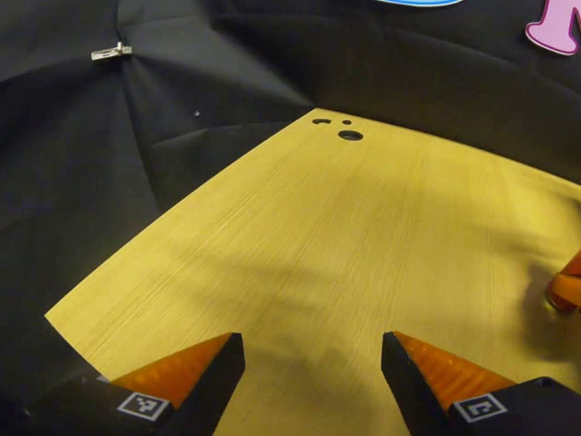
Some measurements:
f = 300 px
How far back from the lens is pixel (x=229, y=426)? Answer: The depth is 0.175 m.
How far does the camera sit from the wooden table near (x=325, y=237)? Answer: 0.362 m, roughly.
What depth does the camera see pixel (x=322, y=166) at? Answer: It's about 0.506 m away.
What distance is pixel (x=223, y=3) from the camera at? Answer: Close to 0.504 m.
Compute the depth of pixel (x=506, y=26) in camera coordinates. Answer: Its depth is about 0.317 m.
Please report the distance between the lens and pixel (x=404, y=58). Answer: Estimated at 0.484 m.
